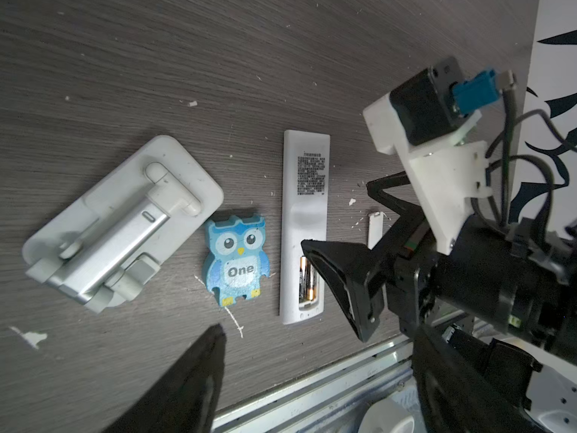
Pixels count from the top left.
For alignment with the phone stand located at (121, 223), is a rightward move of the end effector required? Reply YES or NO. NO.
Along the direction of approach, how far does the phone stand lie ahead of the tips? Approximately 7.9 centimeters.
